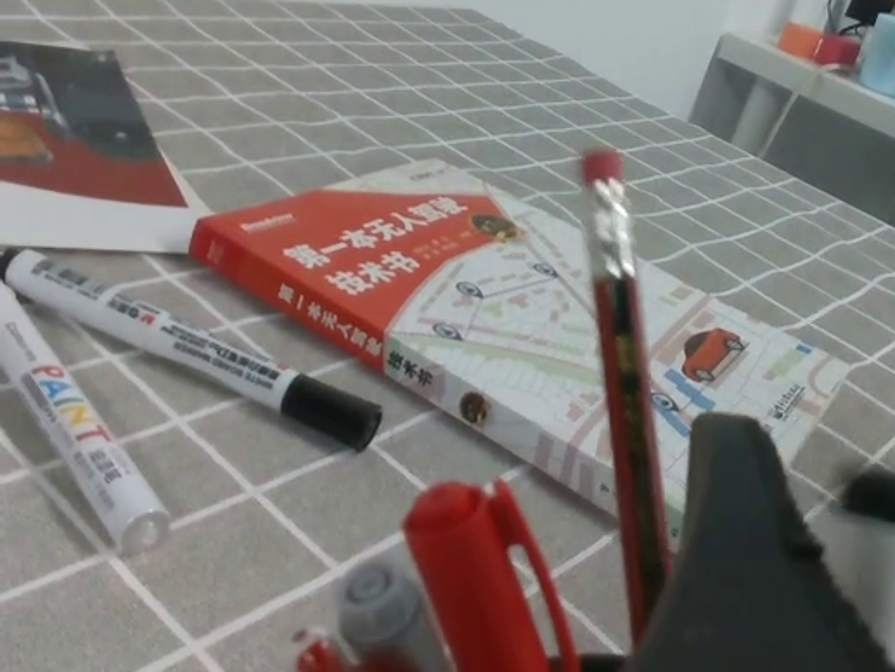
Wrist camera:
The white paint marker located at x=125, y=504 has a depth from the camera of 282mm.
